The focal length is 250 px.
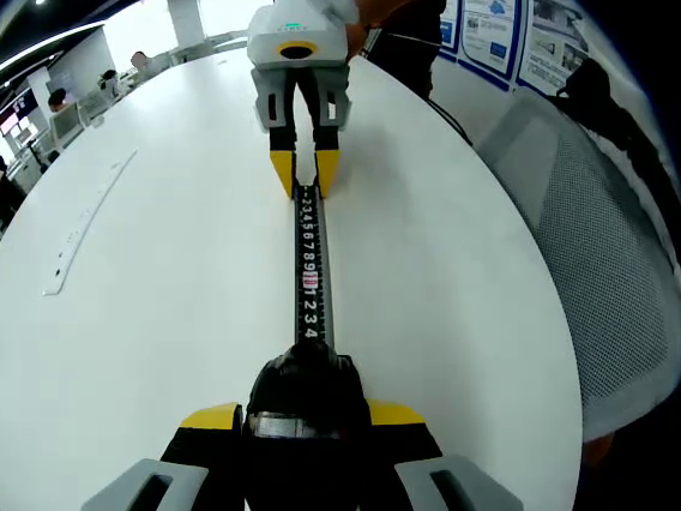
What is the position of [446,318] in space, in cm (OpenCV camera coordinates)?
(8.4, 4.7, 18.1)

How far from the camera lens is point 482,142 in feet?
1.161

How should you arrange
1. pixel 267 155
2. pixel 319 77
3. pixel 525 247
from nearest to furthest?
1. pixel 319 77
2. pixel 525 247
3. pixel 267 155

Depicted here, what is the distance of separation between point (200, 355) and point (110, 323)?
0.109m

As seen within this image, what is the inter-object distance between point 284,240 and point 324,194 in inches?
2.33

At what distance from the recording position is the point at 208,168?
11.03 inches

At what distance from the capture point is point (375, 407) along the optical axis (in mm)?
87

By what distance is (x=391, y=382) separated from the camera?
0.499 ft

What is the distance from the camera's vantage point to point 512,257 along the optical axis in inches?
8.82

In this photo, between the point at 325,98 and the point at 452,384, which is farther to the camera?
the point at 325,98

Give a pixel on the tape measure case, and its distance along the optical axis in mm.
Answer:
(303, 432), 68 mm

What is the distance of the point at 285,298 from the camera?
0.183 meters

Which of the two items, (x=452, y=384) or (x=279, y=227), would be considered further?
(x=279, y=227)

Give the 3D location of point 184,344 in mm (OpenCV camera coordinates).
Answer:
(-115, 65, 154)

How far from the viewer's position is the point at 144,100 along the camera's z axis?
23.67 inches

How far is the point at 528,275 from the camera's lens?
0.213 m

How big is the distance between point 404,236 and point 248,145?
0.241m

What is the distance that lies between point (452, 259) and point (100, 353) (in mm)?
332
